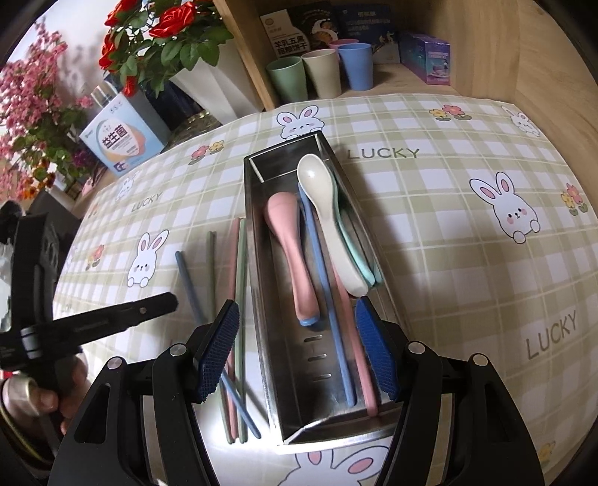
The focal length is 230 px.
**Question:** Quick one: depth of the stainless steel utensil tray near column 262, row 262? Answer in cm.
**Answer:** 18.3 centimeters

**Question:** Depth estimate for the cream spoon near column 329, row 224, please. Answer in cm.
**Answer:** 19.0 centimeters

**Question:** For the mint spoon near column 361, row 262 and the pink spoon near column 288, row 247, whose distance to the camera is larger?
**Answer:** the pink spoon

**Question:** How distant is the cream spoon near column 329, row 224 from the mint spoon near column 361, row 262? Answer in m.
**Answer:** 0.042 meters

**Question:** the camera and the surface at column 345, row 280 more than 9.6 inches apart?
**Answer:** no

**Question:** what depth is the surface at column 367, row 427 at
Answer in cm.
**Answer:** 10.3 centimeters

